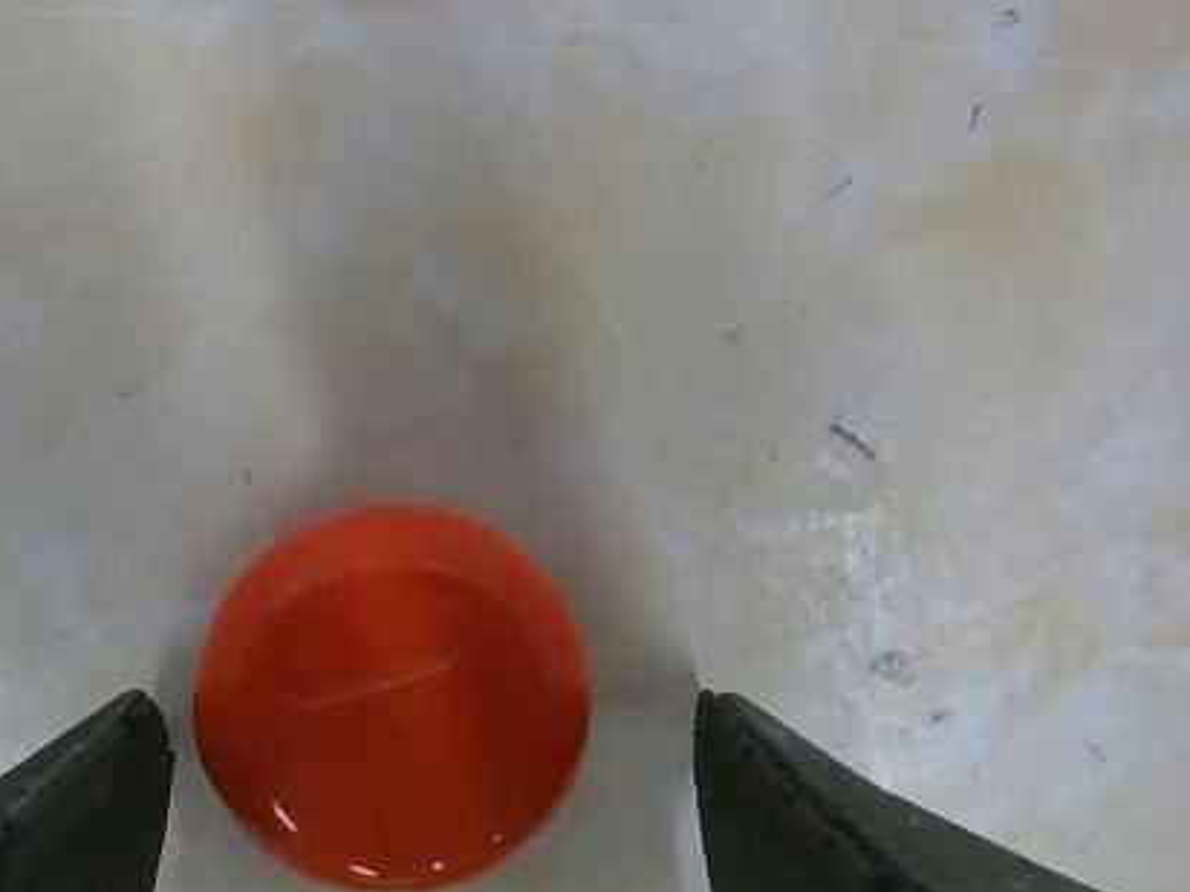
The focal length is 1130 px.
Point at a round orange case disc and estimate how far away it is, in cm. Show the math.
Location: (394, 697)
Edge pixels: (194, 700), (590, 700)
Span in pixels = 590 - 194 = 396 px
Physical span ≈ 5.0 cm
Depth = focal length * physical span / span in pixels = 1130 * 5.0 / 396 = 14.3 cm
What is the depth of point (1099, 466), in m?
0.149
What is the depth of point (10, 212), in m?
0.145
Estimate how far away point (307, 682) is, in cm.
13.9
